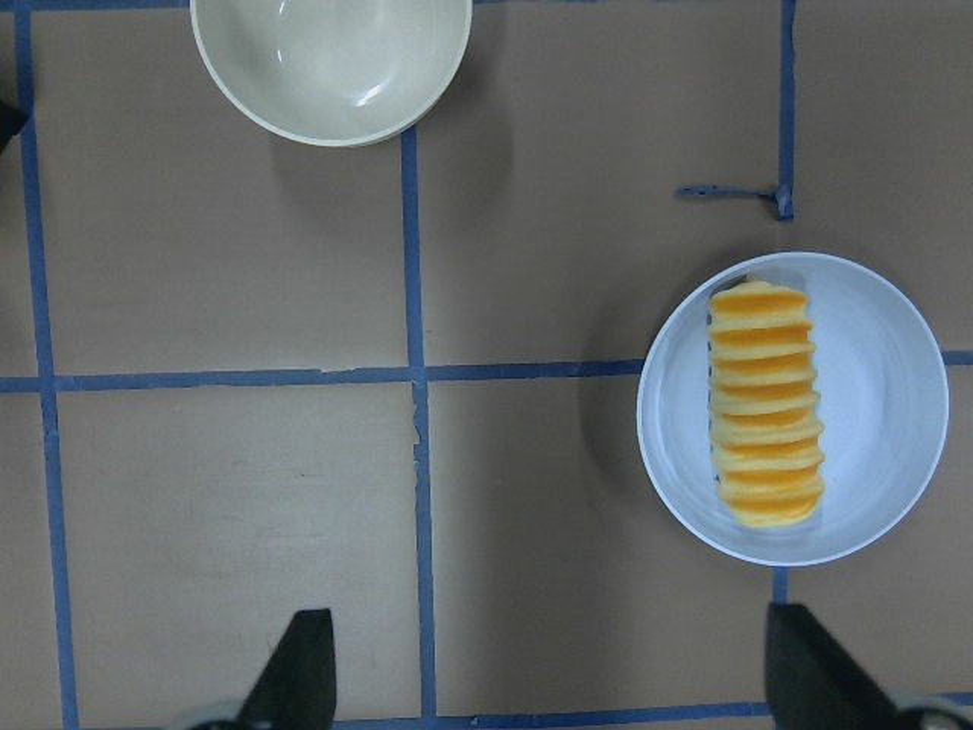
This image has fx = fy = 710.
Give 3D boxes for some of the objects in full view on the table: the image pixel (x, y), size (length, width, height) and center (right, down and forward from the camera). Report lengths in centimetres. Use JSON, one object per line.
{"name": "white plate", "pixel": [882, 382], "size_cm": [19.6, 19.2, 2.7], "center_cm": [19.4, 2.9, 45.6]}

